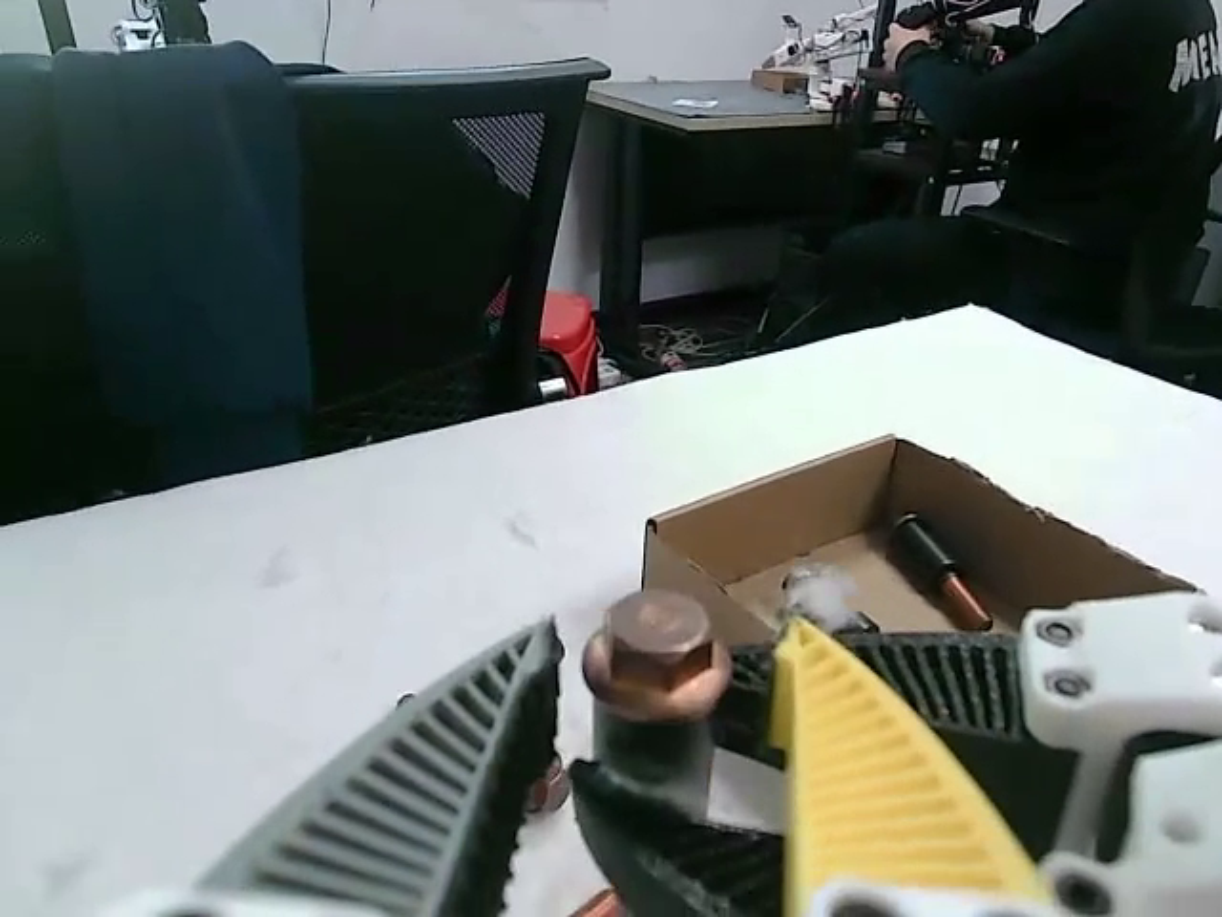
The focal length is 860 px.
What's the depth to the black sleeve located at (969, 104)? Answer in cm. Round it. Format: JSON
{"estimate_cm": 185}

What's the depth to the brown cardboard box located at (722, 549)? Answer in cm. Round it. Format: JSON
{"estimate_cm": 39}

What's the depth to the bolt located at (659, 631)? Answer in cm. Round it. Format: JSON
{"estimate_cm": 13}

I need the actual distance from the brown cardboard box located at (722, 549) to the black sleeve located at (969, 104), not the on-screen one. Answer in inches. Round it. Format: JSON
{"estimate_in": 71}

